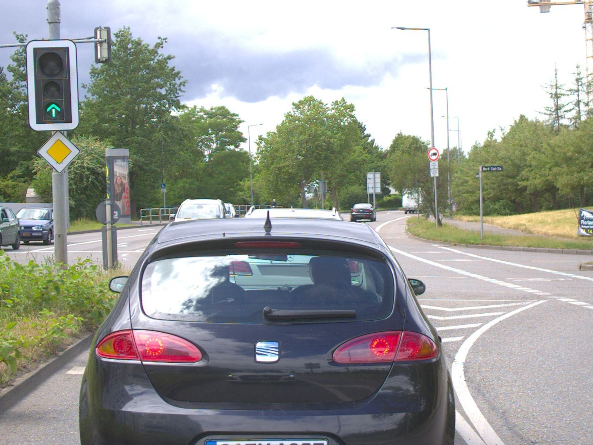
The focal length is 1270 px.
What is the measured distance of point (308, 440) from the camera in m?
5.15

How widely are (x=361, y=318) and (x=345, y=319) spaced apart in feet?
0.59

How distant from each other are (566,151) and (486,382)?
6105 centimetres

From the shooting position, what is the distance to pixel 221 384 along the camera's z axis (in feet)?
17.0

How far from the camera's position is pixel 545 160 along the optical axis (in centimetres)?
7917

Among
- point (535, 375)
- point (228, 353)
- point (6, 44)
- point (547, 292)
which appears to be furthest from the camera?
point (6, 44)

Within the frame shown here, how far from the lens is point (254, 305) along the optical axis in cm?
595

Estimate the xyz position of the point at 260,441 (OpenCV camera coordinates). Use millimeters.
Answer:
(-144, 876, 5124)

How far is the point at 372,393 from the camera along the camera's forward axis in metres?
5.29

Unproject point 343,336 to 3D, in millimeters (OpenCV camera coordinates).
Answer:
(197, 480, 5367)

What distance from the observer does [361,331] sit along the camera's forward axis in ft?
17.7

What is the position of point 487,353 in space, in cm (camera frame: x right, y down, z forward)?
(200, 137, 1338)

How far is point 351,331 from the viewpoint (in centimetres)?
537

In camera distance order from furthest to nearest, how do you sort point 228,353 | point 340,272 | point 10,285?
point 10,285 > point 340,272 > point 228,353

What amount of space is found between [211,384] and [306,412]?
16.0 inches

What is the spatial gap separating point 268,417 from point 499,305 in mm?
14800

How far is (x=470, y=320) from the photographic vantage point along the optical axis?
674 inches

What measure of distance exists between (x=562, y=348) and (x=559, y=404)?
164 inches

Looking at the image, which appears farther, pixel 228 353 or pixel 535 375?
pixel 535 375

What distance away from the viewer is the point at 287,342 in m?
5.32

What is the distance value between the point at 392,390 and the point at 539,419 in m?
4.21

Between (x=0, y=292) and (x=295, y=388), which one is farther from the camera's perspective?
(x=0, y=292)

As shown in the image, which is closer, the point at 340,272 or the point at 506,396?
the point at 340,272
